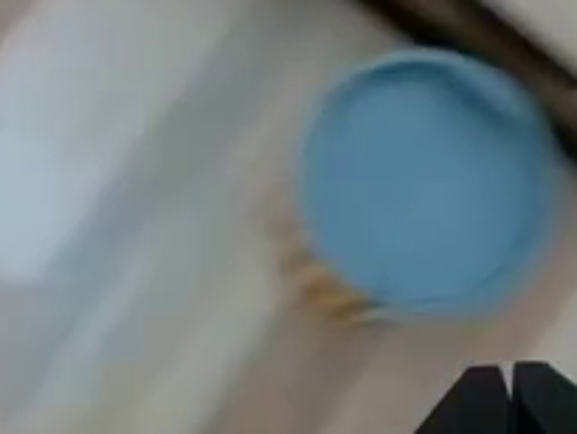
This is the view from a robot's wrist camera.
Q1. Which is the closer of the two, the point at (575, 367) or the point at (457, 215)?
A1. The point at (457, 215)

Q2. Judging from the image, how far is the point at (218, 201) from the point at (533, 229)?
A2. Approximately 3.7 in

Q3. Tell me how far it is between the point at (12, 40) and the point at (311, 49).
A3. Approximately 3.3 in

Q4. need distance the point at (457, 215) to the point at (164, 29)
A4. Approximately 4.3 in

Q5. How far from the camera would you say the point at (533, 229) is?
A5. Approximately 8.3 in

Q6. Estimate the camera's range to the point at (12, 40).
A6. Approximately 10.4 in

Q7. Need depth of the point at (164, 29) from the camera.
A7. Approximately 10.7 in

